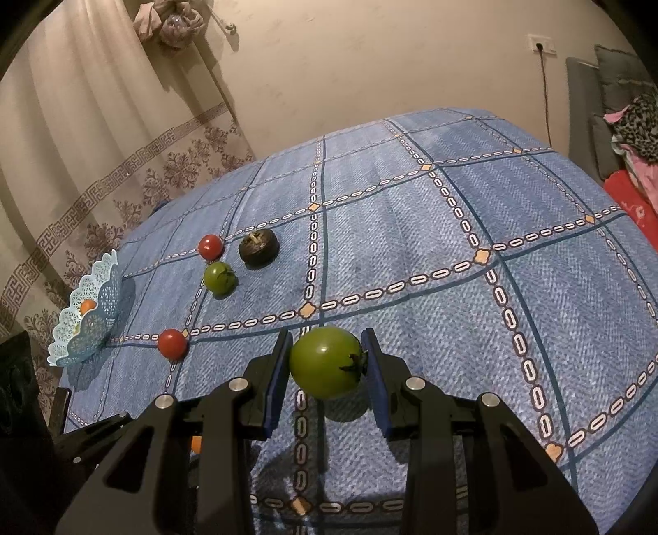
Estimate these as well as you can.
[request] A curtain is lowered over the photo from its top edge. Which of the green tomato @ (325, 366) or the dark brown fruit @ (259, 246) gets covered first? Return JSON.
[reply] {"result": "the dark brown fruit"}
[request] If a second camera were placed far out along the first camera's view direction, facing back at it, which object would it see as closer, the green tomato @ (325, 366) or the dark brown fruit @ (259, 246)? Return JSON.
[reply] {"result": "the dark brown fruit"}
